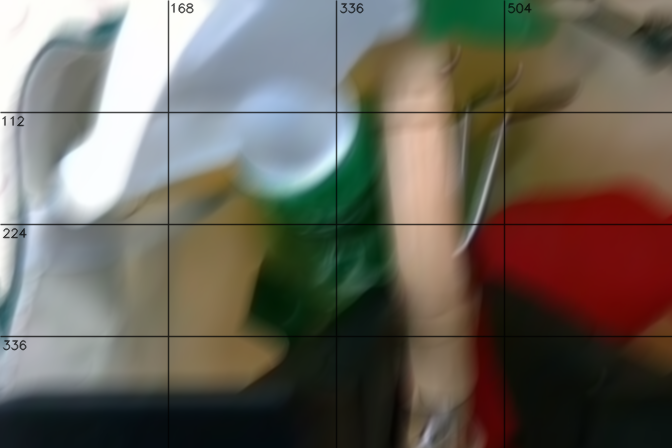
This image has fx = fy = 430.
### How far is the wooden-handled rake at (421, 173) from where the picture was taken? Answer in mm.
93 mm

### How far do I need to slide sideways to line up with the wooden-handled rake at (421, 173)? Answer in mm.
5 mm left

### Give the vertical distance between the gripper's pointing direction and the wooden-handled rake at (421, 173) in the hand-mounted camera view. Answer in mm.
33 mm up

